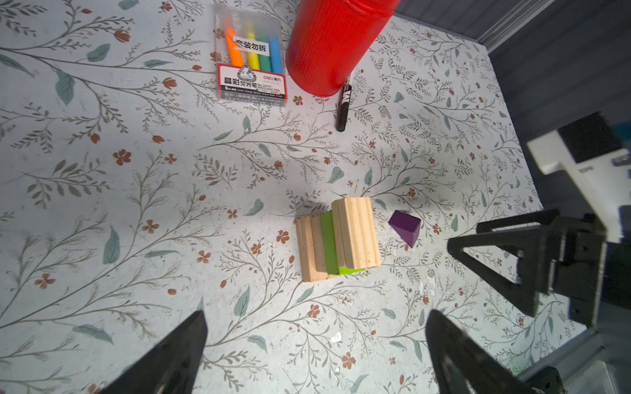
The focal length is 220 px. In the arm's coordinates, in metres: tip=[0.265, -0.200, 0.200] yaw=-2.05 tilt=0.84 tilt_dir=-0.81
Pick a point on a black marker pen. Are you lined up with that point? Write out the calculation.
Black marker pen: at (345, 101)
Spot straight below the gripper: (258, 292)
Gap right in the image ≈ 0.117 m
Gap up in the image ≈ 0.272 m
Image right, in the arm's axes = (cos(yaw), sin(yaw)) = (cos(-2.05), sin(-2.05)) = (-0.461, -0.887)
Image up, in the arm's axes = (-sin(yaw), cos(yaw)) = (0.887, -0.461)
Move = gap right × image right + gap up × image up = 0.117 × (-0.461, -0.887) + 0.272 × (0.887, -0.461) = (0.187, -0.229) m
Target = tip + move = (0.265, -0.200) + (0.187, -0.229) = (0.452, -0.429) m
Distance to move = √(0.187² + (-0.229)²) = 0.296 m
Lined up (within 0.02 m)? 0.296 ≥ 0.02, so no
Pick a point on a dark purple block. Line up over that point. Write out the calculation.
Dark purple block: at (406, 225)
Spot straight below the gripper: (258, 292)
Gap right in the image ≈ 0.217 m
Gap up in the image ≈ 0.088 m
Image right, in the arm's axes = (cos(yaw), sin(yaw)) = (cos(-2.05), sin(-2.05)) = (-0.461, -0.887)
Image up, in the arm's axes = (-sin(yaw), cos(yaw)) = (0.887, -0.461)
Move = gap right × image right + gap up × image up = 0.217 × (-0.461, -0.887) + 0.088 × (0.887, -0.461) = (-0.022, -0.233) m
Target = tip + move = (0.265, -0.200) + (-0.022, -0.233) = (0.243, -0.433) m
Distance to move = √((-0.022)² + (-0.233)²) = 0.234 m
Lined up before the move (within 0.02 m)? 0.234 ≥ 0.02, so no
